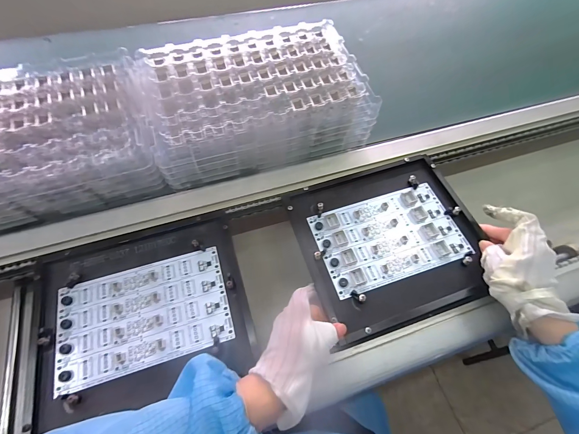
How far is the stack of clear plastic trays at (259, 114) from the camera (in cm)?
46.4
